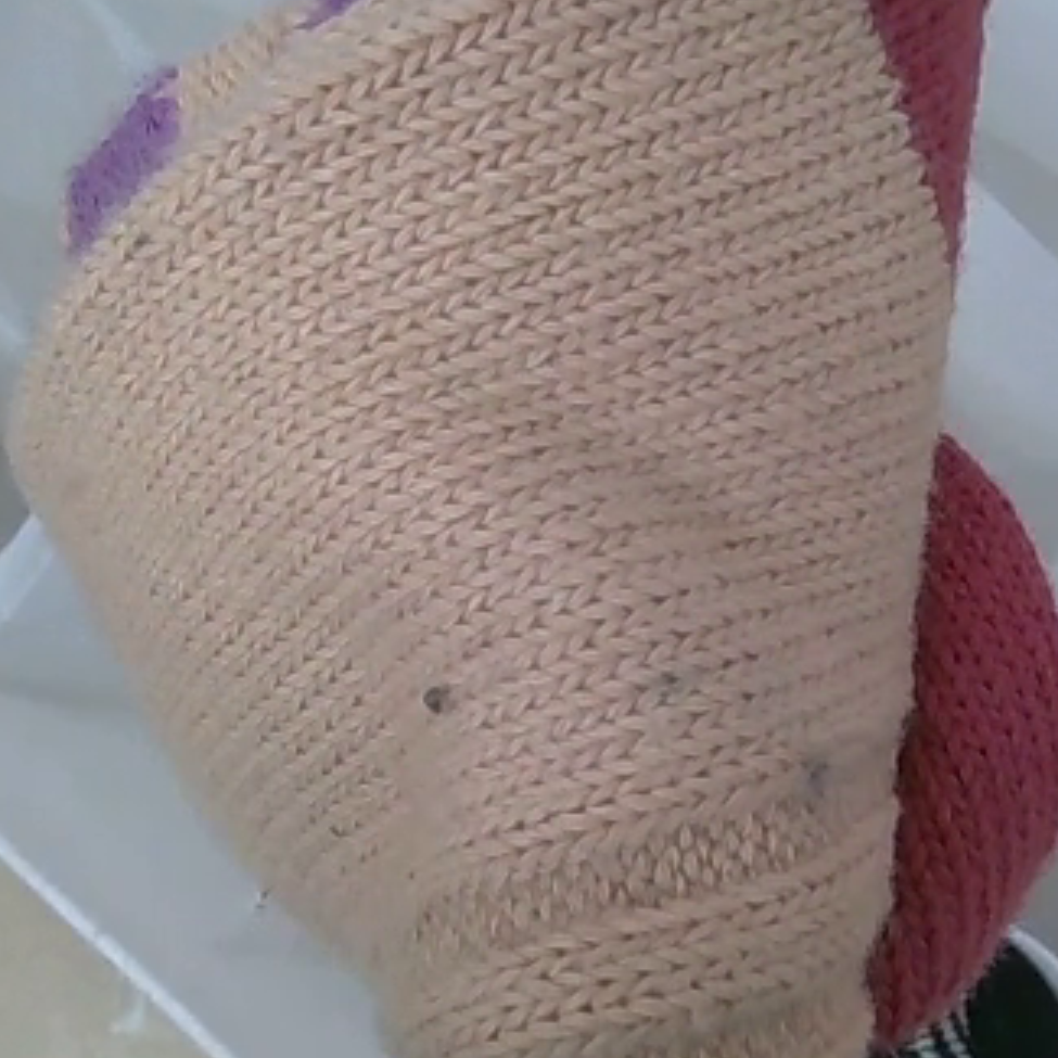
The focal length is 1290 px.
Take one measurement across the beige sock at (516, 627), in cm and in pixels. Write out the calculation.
Real span ≈ 5.4 cm
Opposite edges: (129, 669), (1038, 571)
Span in pixels = √((1038 − 129)² + (669 − 571)²) = 914 px
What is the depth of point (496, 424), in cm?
6.2
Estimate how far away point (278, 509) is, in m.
0.07
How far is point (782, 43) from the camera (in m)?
0.06
